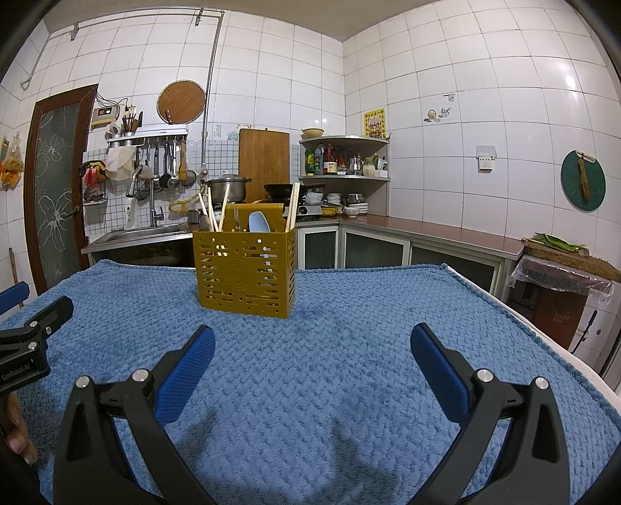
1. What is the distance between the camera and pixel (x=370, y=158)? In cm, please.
179.9 cm
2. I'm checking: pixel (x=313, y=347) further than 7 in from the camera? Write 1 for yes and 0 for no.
1
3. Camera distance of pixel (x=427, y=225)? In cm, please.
140.5 cm
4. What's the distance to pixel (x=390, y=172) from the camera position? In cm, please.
179.5 cm
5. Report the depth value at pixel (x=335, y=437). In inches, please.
6.0 in
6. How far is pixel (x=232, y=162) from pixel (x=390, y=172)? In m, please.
1.244 m
